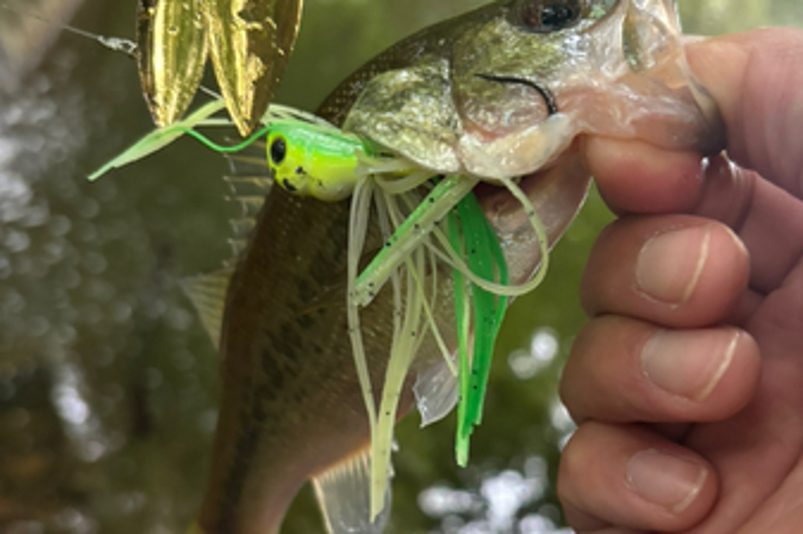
**the camera and the black bass fish near column 301, row 253 more than 30 centimeters apart?
(A) Yes (B) No**
(B)

**the camera and the chartreuse lure head near column 315, row 160 more than 30 centimeters apart?
(A) No (B) Yes**
(A)

**the camera and the fishing lure near column 401, row 258 more than 30 centimeters apart?
(A) No (B) Yes**
(A)

**the camera and point column 296, row 411 more than 40 centimeters apart?
(A) No (B) Yes**
(A)

**the camera and point column 615, row 470 more than 30 centimeters apart?
(A) Yes (B) No**
(B)

**the camera and point column 301, row 356 more than 9 centimeters apart?
(A) Yes (B) No**
(A)

**How far into the scene is point column 294, row 139, counting from the camera?
(A) 16.3 centimeters (B) 7.9 centimeters (C) 33.4 centimeters**
(A)

**Distance of the chartreuse lure head near column 315, row 160 relative to the fishing lure near column 401, row 258?
(A) 1.1 centimeters (B) 2.4 centimeters**
(B)

